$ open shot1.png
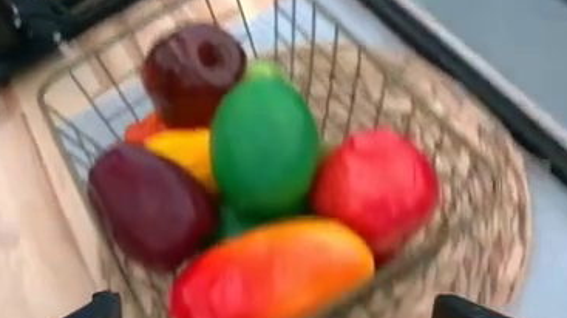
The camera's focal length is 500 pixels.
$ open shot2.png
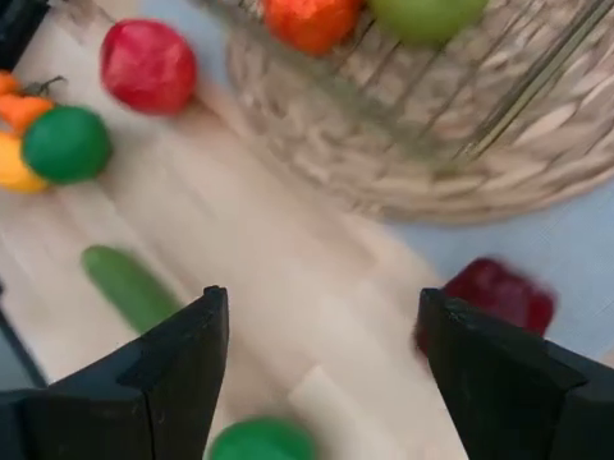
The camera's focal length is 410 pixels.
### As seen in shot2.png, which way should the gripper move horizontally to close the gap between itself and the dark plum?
Right.

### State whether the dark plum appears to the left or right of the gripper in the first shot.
Left.

